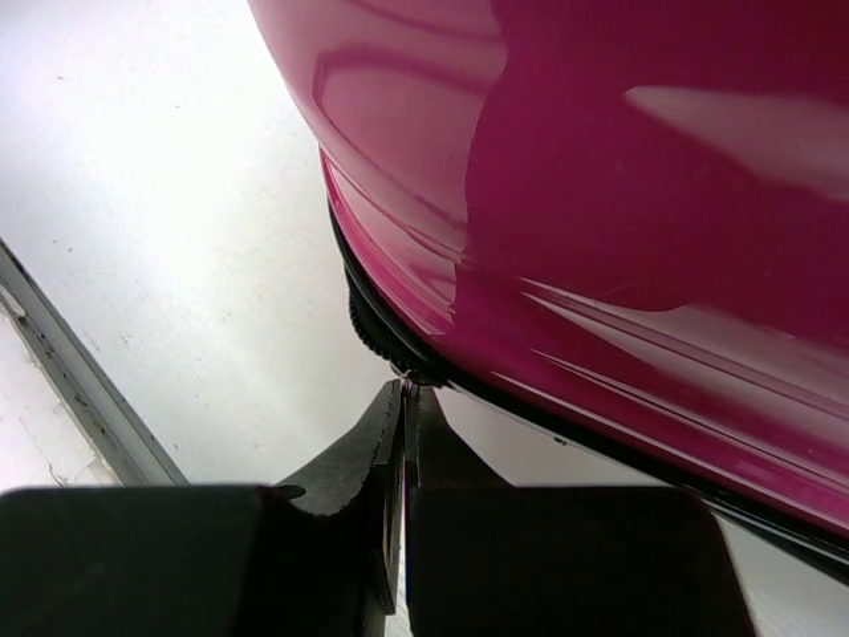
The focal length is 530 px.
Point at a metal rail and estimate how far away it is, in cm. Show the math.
Position in the image: (80, 385)
Edges: (57, 388), (93, 361)
Apparent size = sqrt((93 - 57)^2 + (388 - 361)^2) = 45 px
Physical size ≈ 2.3 cm
Depth = focal length * physical size / apparent size = 530 * 2.3 / 45 = 27.1 cm
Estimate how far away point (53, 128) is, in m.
0.312
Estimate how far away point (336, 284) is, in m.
0.254
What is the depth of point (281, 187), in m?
0.272
